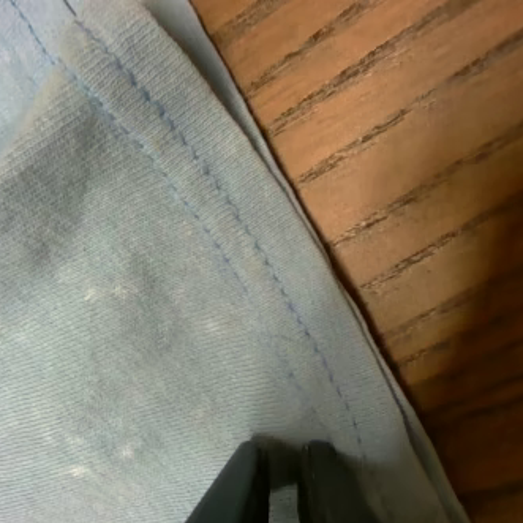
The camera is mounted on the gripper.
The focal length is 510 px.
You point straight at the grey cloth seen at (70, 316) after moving 1.7 in left and 0.8 in up.
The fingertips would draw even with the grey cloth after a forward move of 0.8 in.
